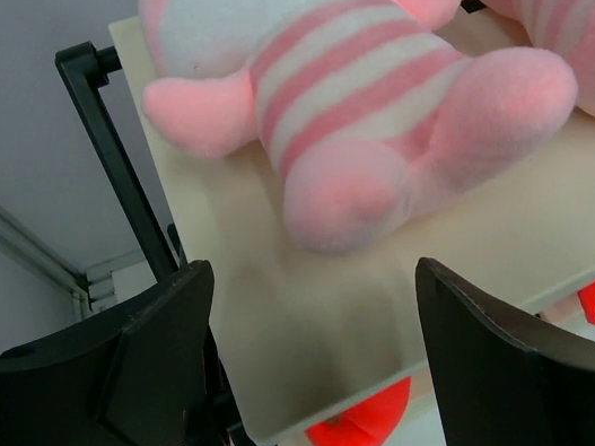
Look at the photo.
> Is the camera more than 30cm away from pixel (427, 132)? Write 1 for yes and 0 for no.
0
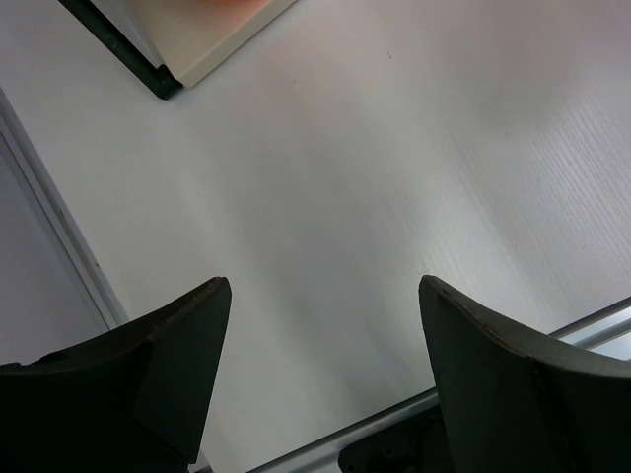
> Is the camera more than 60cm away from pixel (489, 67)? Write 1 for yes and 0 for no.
0
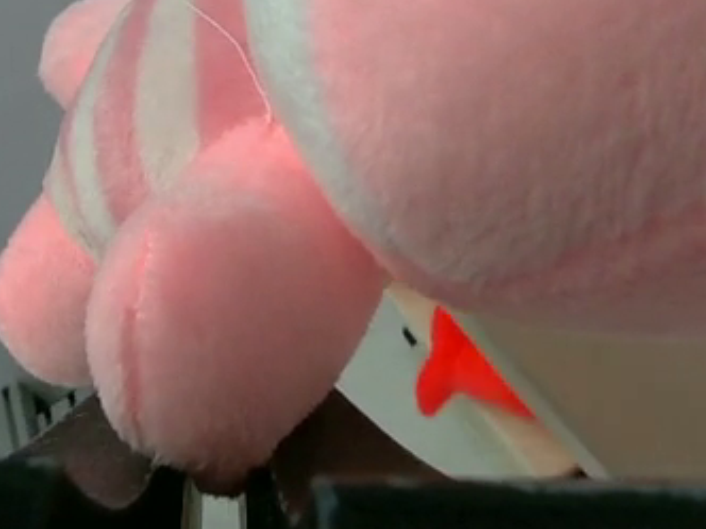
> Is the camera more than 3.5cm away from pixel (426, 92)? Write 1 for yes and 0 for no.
1
